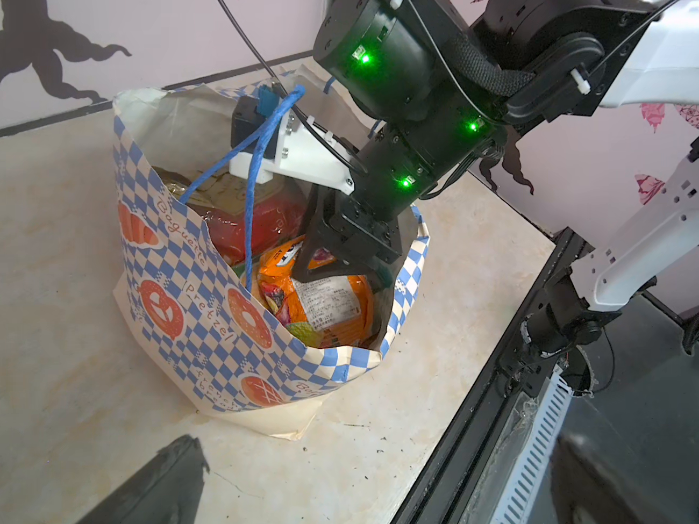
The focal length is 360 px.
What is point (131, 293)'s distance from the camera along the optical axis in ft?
1.075

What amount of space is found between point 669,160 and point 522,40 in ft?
2.030

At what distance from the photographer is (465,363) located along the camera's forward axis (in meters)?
0.529

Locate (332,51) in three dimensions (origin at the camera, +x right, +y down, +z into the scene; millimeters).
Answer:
(-8, -107, 194)

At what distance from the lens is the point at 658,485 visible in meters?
0.494

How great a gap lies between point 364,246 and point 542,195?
2.172 feet

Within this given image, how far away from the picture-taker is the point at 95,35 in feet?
1.920

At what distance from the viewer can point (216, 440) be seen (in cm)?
40.4

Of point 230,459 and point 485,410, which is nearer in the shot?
point 230,459

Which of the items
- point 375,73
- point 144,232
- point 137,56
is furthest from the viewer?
point 137,56

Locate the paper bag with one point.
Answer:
(186, 290)

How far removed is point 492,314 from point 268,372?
43.9 centimetres

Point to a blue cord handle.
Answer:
(264, 140)

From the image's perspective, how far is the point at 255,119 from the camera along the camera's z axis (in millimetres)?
259

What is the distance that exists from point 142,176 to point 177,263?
5.8cm

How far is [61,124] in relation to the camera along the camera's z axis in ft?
1.887

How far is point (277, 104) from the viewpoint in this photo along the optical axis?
0.845 ft

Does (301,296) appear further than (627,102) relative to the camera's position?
Yes

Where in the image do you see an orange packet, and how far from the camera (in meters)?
[320,302], 0.320 meters

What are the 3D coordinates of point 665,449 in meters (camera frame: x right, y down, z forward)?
(0.486, 0.268, 0.527)
